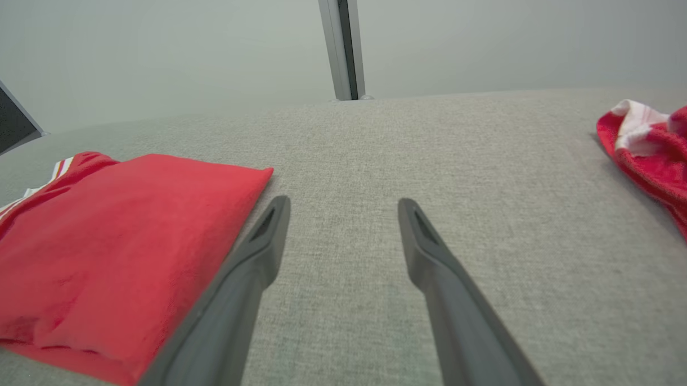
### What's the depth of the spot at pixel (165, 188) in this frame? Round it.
around 18 cm

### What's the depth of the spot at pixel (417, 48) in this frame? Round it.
around 56 cm

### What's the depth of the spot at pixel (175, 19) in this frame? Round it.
around 59 cm

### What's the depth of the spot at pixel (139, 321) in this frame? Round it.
around 12 cm

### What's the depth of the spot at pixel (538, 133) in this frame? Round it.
around 22 cm

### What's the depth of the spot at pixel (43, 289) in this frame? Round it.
around 15 cm

